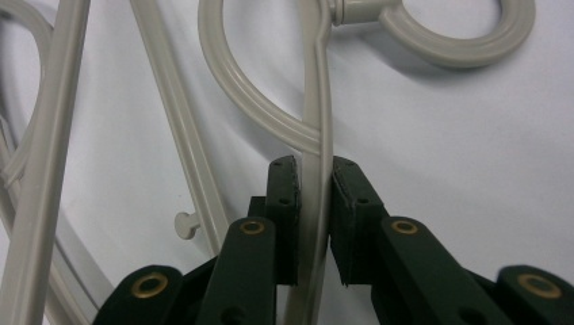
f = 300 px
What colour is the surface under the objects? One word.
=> White
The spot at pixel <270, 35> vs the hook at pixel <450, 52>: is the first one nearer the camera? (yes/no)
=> no
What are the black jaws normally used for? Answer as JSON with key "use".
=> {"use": "gripping objects"}
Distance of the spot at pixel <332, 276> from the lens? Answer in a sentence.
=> The range from the camera to the spot at pixel <332, 276> is 9.0 cm.
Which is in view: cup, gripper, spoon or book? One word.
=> Gripper
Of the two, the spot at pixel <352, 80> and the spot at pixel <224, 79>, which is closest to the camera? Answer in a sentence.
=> Depth-wise, of the spot at pixel <352, 80> and the spot at pixel <224, 79>, the nearer is the spot at pixel <224, 79>.
